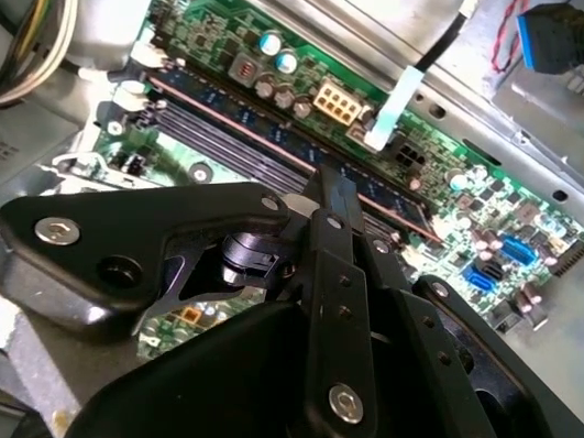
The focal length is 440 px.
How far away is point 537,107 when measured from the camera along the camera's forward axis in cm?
16.6

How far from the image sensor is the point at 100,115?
211 millimetres

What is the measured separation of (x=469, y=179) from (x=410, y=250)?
4.5 cm

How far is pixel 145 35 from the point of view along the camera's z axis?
17.9 centimetres

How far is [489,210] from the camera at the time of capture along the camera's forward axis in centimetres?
21.9

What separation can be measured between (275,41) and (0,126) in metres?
0.120

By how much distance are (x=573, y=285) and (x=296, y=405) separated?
8.78 inches

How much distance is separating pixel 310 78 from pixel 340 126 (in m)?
0.025

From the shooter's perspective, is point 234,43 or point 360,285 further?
point 234,43

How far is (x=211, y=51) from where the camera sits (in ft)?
0.604

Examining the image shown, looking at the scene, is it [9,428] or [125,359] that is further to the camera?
[9,428]

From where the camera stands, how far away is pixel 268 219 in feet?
0.354

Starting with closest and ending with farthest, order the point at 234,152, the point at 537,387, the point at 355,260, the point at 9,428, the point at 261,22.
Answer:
the point at 537,387, the point at 355,260, the point at 261,22, the point at 234,152, the point at 9,428

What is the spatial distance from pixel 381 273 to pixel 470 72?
13.6cm

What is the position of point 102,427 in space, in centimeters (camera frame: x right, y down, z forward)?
(-2.3, 2.5, 5.3)

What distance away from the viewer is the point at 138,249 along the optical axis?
7.6 centimetres

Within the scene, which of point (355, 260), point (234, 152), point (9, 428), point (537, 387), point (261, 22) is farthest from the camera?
point (9, 428)

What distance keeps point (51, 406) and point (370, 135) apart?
0.146 metres

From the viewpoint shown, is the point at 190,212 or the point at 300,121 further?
the point at 300,121

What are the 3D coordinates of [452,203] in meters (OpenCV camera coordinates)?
(0.082, -0.008, 0.218)

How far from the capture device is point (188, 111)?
0.194m

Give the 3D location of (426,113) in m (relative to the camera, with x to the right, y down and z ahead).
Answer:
(0.064, -0.050, 0.203)

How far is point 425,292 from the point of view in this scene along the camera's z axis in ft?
0.374
